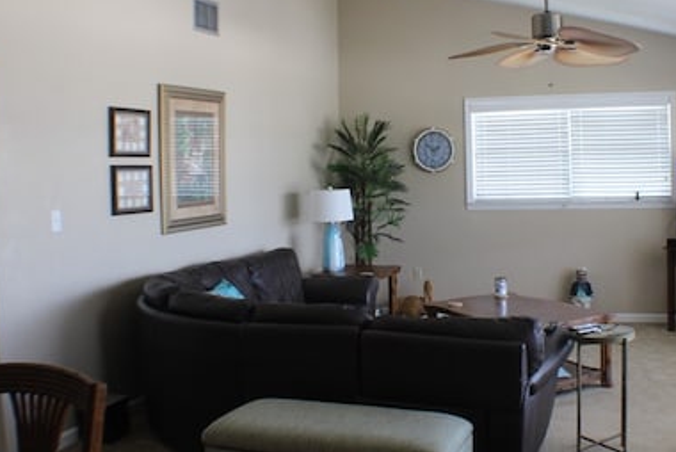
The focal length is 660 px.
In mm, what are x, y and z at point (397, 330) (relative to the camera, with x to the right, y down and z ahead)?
(276, 470, 3021)

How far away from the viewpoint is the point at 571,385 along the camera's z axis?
14.4 ft

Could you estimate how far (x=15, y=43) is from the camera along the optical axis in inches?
138

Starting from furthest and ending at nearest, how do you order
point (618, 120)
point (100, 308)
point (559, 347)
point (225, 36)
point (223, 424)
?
point (618, 120), point (225, 36), point (100, 308), point (559, 347), point (223, 424)

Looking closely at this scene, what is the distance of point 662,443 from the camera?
3.46 m

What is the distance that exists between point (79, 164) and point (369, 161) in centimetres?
320

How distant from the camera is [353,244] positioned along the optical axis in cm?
706

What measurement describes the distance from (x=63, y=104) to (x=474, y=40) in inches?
157

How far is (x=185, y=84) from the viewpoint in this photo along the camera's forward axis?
4.70 metres

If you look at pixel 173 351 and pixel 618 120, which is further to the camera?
pixel 618 120

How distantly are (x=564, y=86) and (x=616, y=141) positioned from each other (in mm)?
721

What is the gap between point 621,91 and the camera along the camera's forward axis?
5951 millimetres

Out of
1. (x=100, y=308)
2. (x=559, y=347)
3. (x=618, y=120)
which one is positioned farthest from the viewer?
(x=618, y=120)

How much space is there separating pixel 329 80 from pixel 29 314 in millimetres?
3956

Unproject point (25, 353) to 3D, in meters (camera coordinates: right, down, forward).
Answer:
(-1.60, 0.65, 3.65)

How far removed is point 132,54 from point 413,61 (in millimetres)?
3167

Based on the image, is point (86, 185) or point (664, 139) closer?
point (86, 185)

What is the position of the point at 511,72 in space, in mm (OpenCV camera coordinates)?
(1695, -1503, 6256)

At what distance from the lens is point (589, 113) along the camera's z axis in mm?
6101

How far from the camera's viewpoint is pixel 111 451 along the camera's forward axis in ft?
12.3

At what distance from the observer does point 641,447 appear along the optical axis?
3.44 metres

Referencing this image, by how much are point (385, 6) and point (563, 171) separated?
2460 millimetres
